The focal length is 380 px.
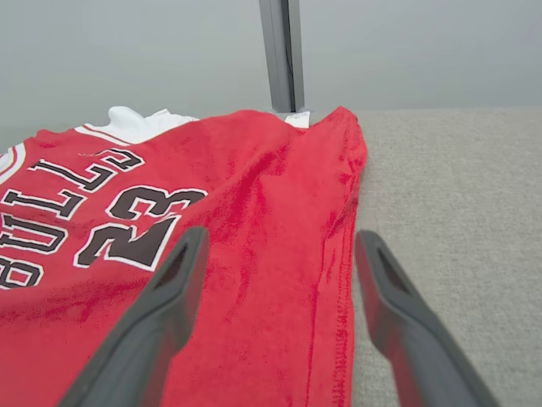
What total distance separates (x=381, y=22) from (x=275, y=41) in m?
0.177

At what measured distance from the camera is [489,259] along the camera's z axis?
217 mm

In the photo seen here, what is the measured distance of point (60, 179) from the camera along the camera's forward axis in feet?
0.996

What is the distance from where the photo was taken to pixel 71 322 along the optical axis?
8.39 inches

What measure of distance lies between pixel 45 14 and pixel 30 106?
21.8 centimetres

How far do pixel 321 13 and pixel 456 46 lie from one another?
0.224m

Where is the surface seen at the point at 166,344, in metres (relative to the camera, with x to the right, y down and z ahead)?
(-0.021, 0.028, 0.075)

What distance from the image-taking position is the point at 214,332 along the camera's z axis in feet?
0.642

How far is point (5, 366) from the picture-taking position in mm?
194

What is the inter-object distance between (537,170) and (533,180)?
18 mm

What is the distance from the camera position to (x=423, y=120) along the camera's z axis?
38.2 centimetres

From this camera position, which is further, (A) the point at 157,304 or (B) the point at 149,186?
(B) the point at 149,186

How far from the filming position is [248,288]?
21.4 centimetres

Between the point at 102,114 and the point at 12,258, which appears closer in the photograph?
the point at 12,258

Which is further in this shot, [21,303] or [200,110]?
[200,110]

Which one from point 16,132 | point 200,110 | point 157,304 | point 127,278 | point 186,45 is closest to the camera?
point 157,304

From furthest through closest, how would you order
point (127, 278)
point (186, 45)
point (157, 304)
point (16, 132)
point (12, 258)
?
point (186, 45) > point (16, 132) > point (12, 258) > point (127, 278) > point (157, 304)

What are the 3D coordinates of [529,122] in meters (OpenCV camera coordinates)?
(0.251, -0.079, 0.357)

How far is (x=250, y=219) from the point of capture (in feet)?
0.853

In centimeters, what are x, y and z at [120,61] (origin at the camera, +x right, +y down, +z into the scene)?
(-28.3, -26.8, 73.4)

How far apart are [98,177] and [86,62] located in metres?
0.556

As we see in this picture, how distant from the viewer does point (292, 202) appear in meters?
0.258

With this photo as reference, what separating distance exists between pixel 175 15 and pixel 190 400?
65.5cm
